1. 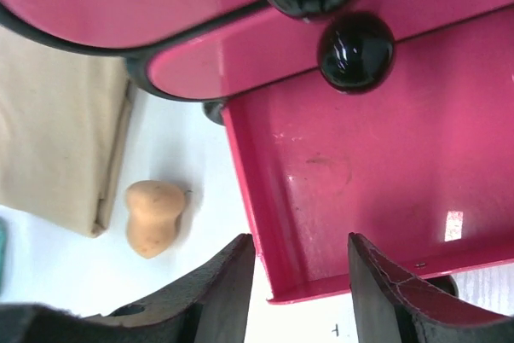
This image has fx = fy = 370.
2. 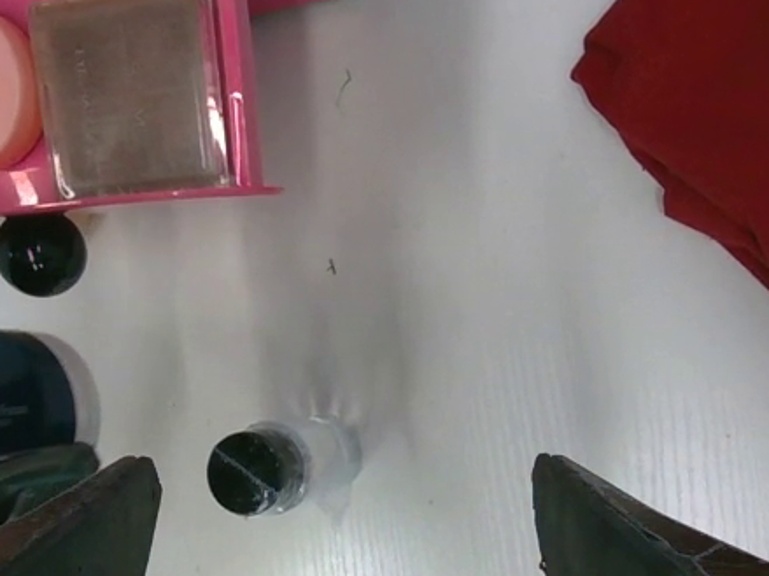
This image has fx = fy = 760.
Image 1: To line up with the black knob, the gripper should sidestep right.
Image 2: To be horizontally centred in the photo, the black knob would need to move right.
